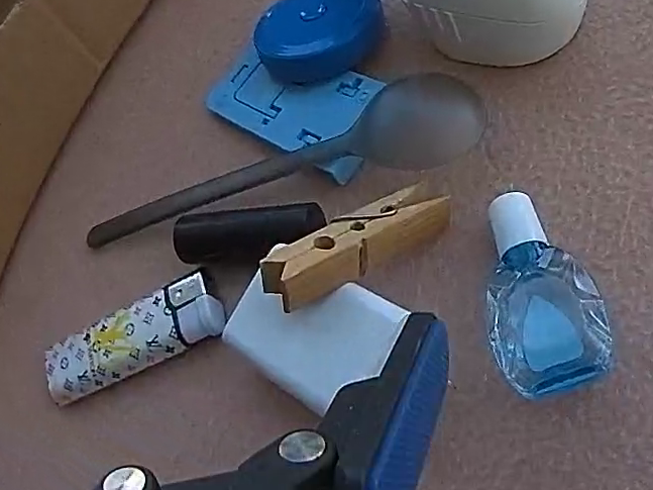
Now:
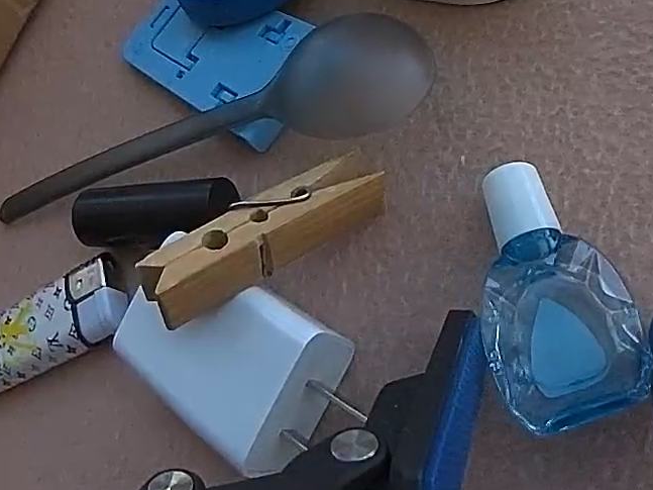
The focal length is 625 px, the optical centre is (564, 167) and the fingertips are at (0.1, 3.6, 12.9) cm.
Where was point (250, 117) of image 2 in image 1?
[336, 155]
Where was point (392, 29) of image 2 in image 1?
[450, 85]
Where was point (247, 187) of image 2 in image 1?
[333, 210]
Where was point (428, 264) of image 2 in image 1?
[487, 266]
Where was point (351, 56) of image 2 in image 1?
[419, 106]
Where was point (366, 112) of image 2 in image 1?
[435, 150]
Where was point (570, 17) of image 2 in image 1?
[590, 74]
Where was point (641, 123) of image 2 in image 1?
[649, 154]
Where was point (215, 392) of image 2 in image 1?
[319, 367]
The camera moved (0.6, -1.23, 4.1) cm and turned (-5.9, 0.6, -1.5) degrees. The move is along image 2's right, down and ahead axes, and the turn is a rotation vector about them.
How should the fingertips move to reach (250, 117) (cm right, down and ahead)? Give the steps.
In image 1: (336, 155)
Lens distortion: too large to triangulate
Depth by eye: about 14.3 cm
Right of the camera: about -7.9 cm
Down from the camera: about -1.2 cm
From the fingertips = (right, down, depth) - fingertips = (-7.9, -1.2, 14.3) - (0.1, 3.6, 12.9) = (-8.0, -4.8, 1.4) cm
Would the fingertips close on that exact spot? no
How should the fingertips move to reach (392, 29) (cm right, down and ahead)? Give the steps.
In image 1: (450, 85)
Lens distortion: too large to triangulate
Depth by eye: about 14.3 cm
Right of the camera: about -4.1 cm
Down from the camera: about -3.3 cm
From the fingertips = (right, down, depth) - fingertips = (-4.1, -3.3, 14.3) - (0.1, 3.6, 12.9) = (-4.2, -6.9, 1.4) cm
Would the fingertips close on that exact spot? no
